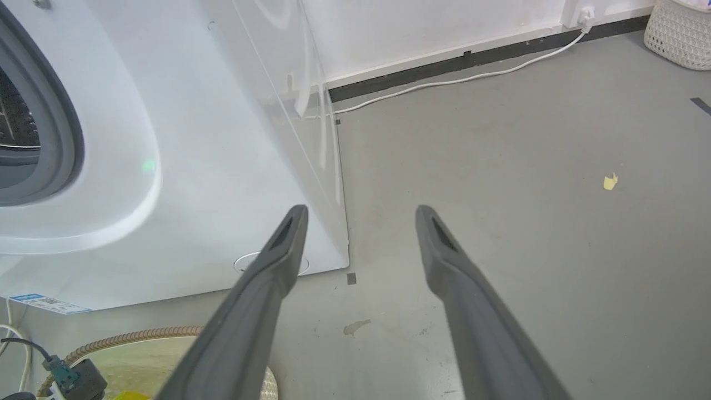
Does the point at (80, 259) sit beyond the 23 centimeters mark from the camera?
Yep
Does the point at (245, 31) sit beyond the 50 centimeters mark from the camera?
Nope
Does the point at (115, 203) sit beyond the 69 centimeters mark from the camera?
Nope
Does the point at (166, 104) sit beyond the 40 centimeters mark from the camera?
Nope
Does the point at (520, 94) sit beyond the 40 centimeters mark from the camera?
Yep
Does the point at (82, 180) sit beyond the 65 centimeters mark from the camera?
Nope
